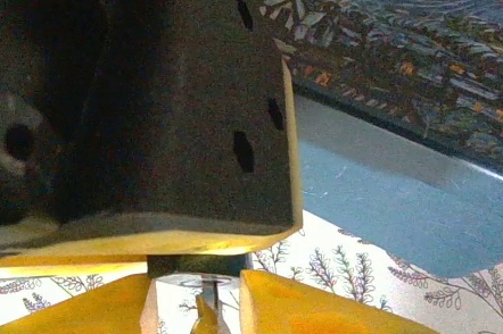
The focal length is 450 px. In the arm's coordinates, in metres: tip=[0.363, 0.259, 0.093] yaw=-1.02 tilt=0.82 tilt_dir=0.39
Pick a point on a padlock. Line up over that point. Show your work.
Padlock: at (188, 266)
Spot straight below the gripper: (199, 287)
Error right in the picture ≈ -0.005 m
Error up in the picture ≈ 0.004 m
Picture right, in the arm's axes = (cos(yaw), sin(yaw)) = (cos(-1.02), sin(-1.02)) = (0.523, -0.852)
Picture up, in the arm's axes = (-sin(yaw), cos(yaw)) = (0.852, 0.523)
Move = error right × picture right + error up × picture up = -0.005 × (0.523, -0.852) + 0.004 × (0.852, 0.523) = (0.001, 0.006) m
Goal = tip + move = (0.363, 0.259) + (0.001, 0.006) = (0.364, 0.265) m
Length of the move = √(0.001² + 0.006²) = 0.006 m
Lined up to begin with (within 0.02 m)? 0.006 < 0.02, so yes
